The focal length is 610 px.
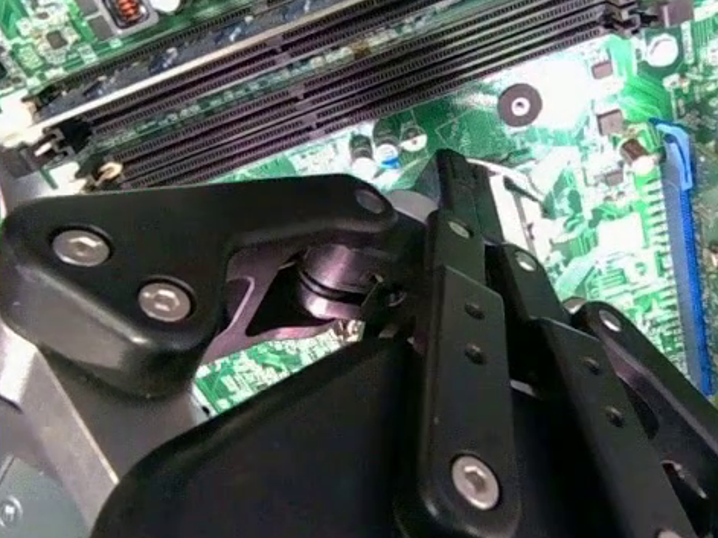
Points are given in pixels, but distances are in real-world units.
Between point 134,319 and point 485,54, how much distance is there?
10.9 centimetres

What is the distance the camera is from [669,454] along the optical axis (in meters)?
0.102

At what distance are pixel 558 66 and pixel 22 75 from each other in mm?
134

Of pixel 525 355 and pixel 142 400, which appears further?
pixel 525 355

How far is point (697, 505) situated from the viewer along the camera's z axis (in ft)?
0.312

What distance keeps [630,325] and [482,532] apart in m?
0.075

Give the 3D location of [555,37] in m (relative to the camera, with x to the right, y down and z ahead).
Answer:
(0.048, -0.057, 0.141)

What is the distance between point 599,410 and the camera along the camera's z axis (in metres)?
0.084

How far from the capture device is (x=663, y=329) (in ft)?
0.657

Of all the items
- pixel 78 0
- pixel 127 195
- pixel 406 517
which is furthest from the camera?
pixel 78 0

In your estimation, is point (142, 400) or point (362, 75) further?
point (362, 75)

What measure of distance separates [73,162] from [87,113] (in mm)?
17

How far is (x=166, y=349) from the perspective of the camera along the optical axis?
0.069 m

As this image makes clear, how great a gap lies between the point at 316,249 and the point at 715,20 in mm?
120

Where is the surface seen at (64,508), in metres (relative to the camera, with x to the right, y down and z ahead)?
(-0.068, 0.055, 0.149)

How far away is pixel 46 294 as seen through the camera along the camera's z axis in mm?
69

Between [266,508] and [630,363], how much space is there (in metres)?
0.076

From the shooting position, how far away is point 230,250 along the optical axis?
8.6cm

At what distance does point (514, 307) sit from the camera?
11.0cm

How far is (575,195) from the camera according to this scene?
0.171 metres

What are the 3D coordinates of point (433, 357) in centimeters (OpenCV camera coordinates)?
(1.0, 1.1, 8.0)

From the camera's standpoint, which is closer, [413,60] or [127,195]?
[127,195]

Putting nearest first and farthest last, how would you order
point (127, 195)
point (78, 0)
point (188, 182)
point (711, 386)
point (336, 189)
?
1. point (127, 195)
2. point (336, 189)
3. point (78, 0)
4. point (188, 182)
5. point (711, 386)
